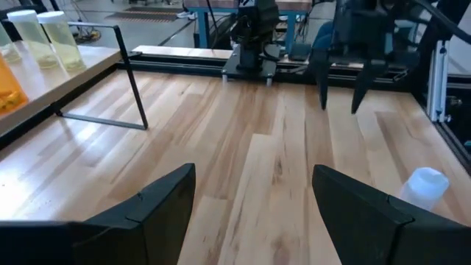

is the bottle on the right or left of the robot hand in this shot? Right.
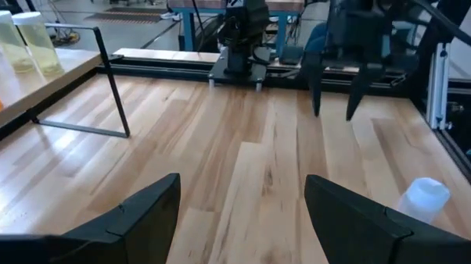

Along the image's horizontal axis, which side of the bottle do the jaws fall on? Left.
